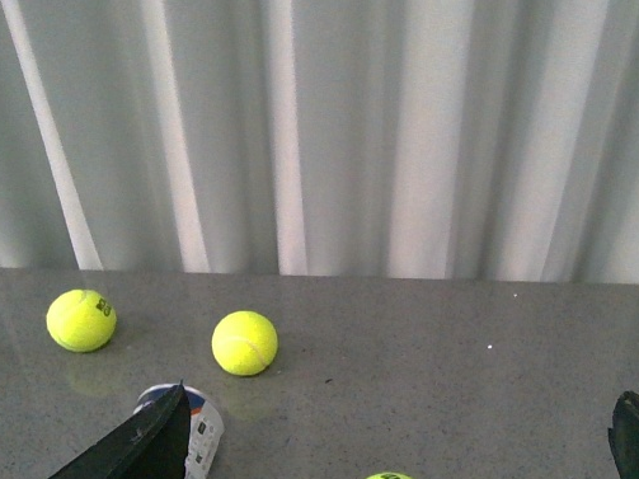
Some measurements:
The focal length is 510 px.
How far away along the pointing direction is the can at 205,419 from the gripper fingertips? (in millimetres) approx. 237 millimetres
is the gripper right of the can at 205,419 yes
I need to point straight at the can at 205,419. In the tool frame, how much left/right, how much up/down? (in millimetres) left by 132 millimetres, down by 239 millimetres
